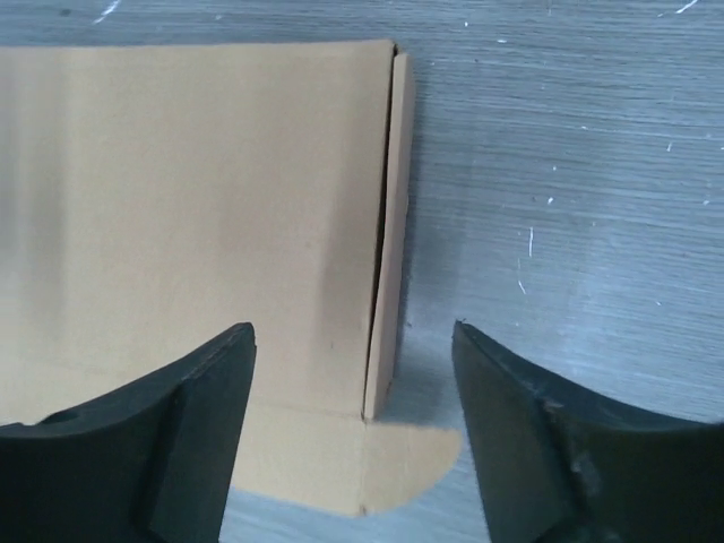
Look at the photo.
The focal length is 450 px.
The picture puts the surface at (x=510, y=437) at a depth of 95 mm.
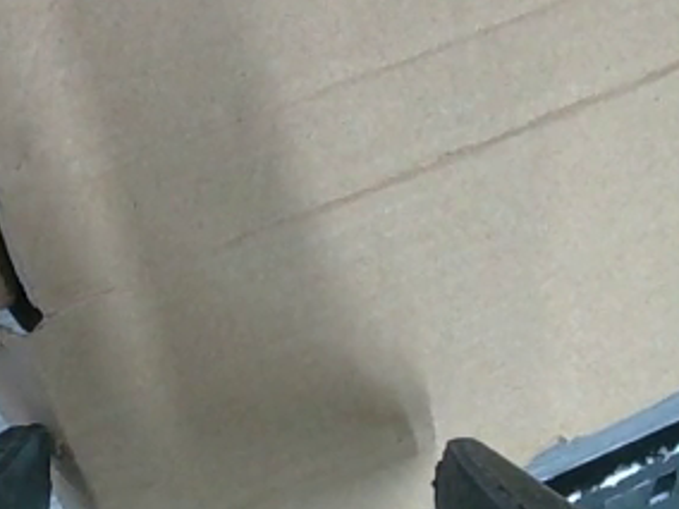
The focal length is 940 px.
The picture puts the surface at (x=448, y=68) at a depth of 150 mm.
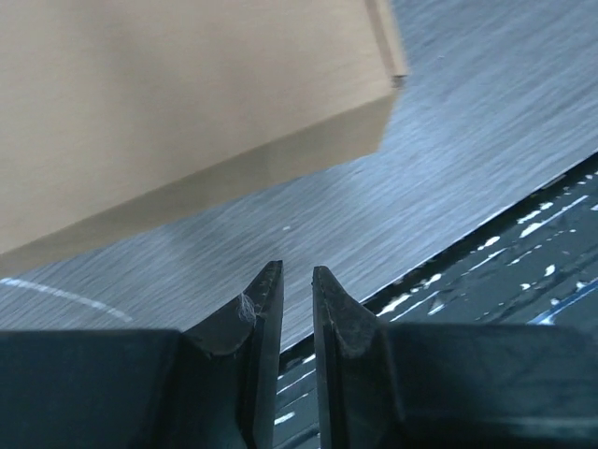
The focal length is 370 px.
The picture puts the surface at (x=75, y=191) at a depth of 111 mm.
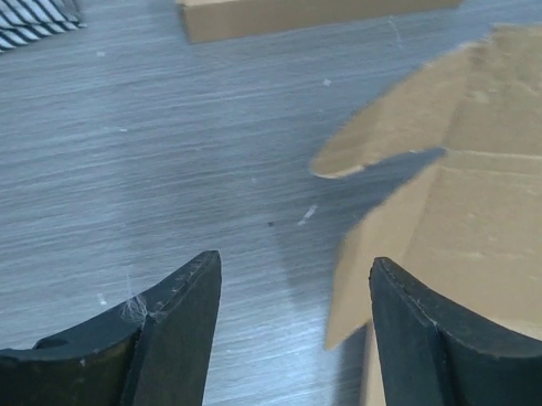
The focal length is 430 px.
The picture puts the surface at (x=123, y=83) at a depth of 387 mm.
